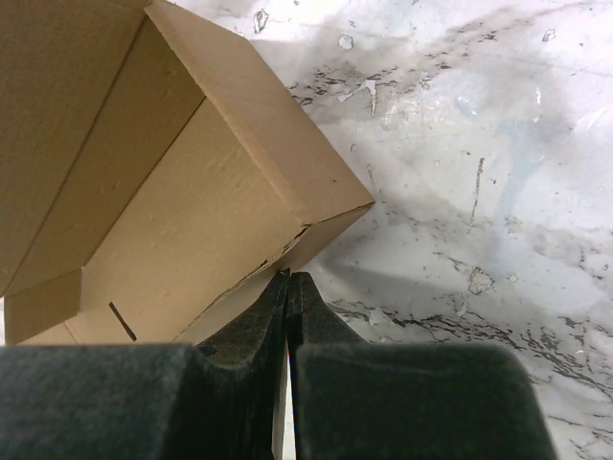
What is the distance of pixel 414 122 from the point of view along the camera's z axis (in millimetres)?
135

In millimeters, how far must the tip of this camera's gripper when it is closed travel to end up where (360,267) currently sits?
30

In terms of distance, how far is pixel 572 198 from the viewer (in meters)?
0.116

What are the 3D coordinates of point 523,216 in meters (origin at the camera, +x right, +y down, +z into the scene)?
(0.071, -0.005, 0.123)

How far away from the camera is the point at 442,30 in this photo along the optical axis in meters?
0.125

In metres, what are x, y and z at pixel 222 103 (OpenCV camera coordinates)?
(-0.025, -0.038, 0.112)

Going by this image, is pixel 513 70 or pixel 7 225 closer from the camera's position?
pixel 513 70

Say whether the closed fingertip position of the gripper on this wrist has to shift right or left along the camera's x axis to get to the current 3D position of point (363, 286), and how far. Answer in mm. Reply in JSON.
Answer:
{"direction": "right", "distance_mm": 30}

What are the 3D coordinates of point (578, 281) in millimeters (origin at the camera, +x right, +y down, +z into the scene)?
(86, 16, 119)

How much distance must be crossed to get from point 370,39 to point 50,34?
101mm

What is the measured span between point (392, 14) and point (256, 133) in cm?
6.8

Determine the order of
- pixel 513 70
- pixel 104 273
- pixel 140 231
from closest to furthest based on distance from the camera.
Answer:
pixel 513 70 → pixel 140 231 → pixel 104 273

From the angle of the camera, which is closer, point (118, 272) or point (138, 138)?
point (138, 138)

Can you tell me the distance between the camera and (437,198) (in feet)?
0.447

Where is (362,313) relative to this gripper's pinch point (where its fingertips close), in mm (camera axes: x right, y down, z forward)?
(30, 17, 11)

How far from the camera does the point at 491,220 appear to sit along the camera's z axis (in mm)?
128

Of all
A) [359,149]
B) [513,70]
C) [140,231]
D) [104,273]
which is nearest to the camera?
[513,70]

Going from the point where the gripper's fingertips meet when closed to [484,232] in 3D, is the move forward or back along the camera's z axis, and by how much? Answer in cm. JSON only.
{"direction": "back", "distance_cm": 1.9}

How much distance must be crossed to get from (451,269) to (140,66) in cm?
13.3

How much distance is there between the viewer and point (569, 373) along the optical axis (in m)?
0.125

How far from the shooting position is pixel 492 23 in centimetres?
11.7

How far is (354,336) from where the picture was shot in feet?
0.272

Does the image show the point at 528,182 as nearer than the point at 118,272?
Yes

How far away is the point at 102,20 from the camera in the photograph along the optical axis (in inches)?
4.33

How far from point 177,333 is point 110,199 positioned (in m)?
0.081

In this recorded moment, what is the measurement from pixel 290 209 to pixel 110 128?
9.2cm

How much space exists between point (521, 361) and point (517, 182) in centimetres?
6.3
